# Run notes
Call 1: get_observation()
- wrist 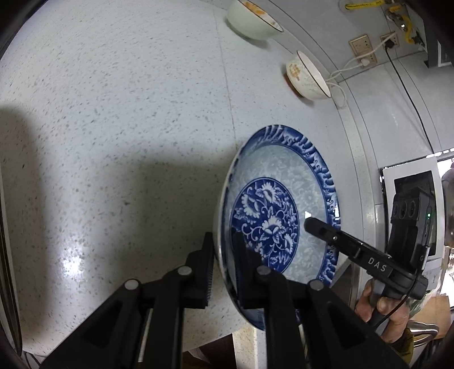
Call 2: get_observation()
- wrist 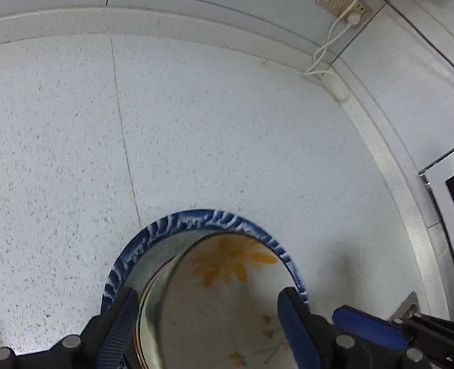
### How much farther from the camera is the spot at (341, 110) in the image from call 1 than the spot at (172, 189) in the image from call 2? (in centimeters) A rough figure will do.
24

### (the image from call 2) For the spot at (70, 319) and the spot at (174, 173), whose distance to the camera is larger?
spot at (174, 173)

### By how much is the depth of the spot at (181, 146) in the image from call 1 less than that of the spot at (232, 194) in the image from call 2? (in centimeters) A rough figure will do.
16

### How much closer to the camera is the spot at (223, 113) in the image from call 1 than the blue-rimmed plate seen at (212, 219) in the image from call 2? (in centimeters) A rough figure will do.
4

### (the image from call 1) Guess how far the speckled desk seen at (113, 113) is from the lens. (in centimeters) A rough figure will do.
10

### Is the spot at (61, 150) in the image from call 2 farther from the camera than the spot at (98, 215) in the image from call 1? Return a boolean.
true

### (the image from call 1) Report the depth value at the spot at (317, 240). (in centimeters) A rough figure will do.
17

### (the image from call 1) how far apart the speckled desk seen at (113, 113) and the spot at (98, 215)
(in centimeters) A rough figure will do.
7

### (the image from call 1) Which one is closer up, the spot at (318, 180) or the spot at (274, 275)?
spot at (274, 275)

